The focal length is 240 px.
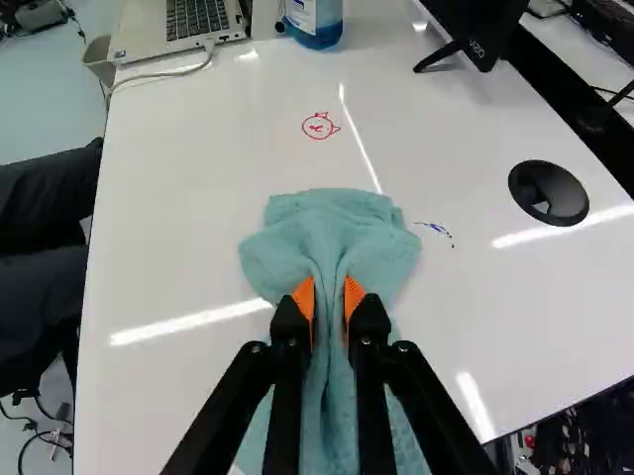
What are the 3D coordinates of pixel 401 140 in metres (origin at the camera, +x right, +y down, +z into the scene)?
(0.095, -0.135, 0.299)

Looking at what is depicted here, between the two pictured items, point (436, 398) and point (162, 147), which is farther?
point (162, 147)

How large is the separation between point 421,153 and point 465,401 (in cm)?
25.9

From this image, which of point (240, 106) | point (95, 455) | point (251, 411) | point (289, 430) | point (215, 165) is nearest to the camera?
point (289, 430)

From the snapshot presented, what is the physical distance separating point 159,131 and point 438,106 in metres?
0.375

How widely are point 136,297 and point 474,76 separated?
0.517 m

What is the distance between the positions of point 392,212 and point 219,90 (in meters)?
0.305

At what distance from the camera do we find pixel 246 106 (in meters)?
0.325

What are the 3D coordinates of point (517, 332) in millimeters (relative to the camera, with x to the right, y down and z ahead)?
(170, 76, 208)

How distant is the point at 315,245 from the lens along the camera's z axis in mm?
209

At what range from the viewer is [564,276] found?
0.748 feet

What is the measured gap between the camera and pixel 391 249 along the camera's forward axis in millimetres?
223

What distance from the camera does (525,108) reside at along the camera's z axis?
12.62 inches

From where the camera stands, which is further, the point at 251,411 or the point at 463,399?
the point at 463,399

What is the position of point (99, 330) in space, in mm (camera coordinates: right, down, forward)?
(-207, 76, 211)

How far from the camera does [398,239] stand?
22.7cm

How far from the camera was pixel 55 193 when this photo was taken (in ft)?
1.719

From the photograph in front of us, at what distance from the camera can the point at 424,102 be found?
1.069 feet

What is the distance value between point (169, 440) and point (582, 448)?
1011 mm

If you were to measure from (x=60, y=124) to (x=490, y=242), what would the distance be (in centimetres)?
231.3

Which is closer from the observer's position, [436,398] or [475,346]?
[436,398]

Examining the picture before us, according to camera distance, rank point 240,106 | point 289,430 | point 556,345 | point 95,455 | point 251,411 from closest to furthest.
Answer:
point 289,430 < point 251,411 < point 95,455 < point 556,345 < point 240,106

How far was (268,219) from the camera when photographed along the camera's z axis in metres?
0.246
